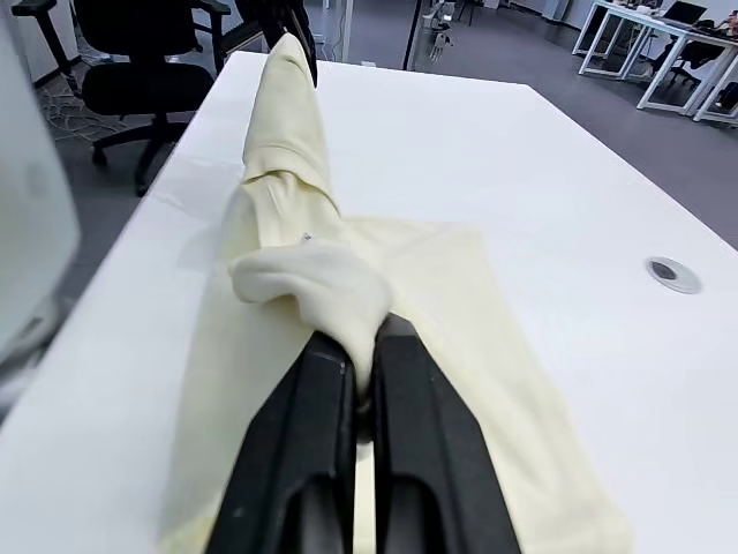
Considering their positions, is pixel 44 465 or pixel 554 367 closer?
pixel 44 465

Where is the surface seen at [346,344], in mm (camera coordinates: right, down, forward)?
(-4, 10, 72)

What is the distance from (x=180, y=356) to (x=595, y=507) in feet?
0.84

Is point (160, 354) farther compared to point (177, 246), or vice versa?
point (177, 246)

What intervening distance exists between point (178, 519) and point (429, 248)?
0.27 metres

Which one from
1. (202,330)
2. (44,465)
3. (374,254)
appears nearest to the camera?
(44,465)

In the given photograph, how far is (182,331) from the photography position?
0.782 feet

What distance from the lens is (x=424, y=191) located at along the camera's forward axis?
40.6cm

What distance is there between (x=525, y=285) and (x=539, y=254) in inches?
2.12

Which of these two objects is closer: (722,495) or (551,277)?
(722,495)

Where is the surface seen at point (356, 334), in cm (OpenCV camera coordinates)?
(-0.2, 0.8, 7.4)

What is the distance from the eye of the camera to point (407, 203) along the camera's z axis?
0.38 metres

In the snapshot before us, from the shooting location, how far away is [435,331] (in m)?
0.26

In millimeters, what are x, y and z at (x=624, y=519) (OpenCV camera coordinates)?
(136, 118, 184)

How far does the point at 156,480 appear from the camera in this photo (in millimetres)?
174

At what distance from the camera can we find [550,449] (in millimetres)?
207

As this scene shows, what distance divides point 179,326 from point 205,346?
28mm

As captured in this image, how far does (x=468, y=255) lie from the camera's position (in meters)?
0.33

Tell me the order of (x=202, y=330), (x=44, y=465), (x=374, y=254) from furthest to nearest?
(x=374, y=254)
(x=202, y=330)
(x=44, y=465)

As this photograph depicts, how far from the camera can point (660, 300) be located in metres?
0.31

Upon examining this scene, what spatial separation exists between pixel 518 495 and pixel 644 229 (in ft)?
1.16

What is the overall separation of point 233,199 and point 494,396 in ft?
1.00

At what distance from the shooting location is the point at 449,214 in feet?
1.23
